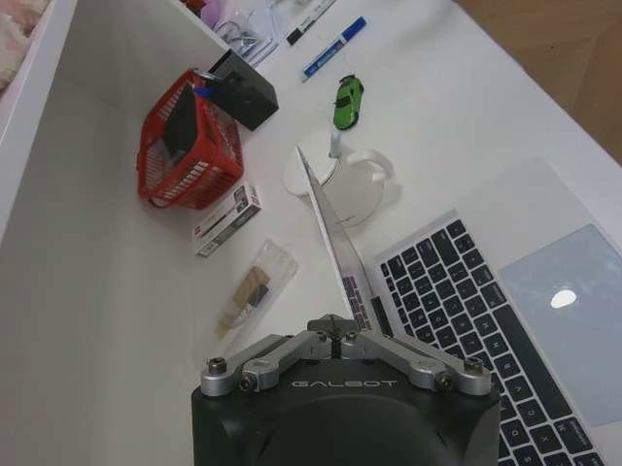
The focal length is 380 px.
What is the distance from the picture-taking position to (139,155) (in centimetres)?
73.4

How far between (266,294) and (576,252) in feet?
1.20

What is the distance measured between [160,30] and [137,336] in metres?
0.53

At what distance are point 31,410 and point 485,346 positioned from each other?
0.46m

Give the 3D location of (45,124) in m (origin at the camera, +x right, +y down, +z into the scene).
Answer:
(-0.430, -0.184, 0.610)

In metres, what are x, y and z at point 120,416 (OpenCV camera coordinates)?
(-0.235, 0.218, 0.463)

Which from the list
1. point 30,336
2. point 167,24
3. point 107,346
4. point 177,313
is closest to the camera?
point 30,336

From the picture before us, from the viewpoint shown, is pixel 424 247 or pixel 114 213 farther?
pixel 114 213

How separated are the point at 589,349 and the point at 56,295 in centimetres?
56.8

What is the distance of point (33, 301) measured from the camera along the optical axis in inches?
17.93

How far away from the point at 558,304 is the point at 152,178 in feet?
2.19

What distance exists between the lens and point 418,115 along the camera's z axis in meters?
0.49

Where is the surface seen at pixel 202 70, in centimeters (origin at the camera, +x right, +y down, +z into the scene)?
(-21.6, -33.2, 74.9)

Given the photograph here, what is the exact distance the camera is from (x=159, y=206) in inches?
26.96

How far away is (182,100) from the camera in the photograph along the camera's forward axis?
29.66 inches

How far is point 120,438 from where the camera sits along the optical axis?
0.45 m

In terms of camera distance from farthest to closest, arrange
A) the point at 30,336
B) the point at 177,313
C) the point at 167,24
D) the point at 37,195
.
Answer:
the point at 167,24, the point at 177,313, the point at 37,195, the point at 30,336

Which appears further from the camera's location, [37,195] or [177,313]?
[177,313]

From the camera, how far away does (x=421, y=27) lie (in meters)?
0.54

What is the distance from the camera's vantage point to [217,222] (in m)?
0.65

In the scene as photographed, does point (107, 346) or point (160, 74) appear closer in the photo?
point (107, 346)

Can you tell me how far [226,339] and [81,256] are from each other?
0.24 m

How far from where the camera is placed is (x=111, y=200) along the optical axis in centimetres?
63.3
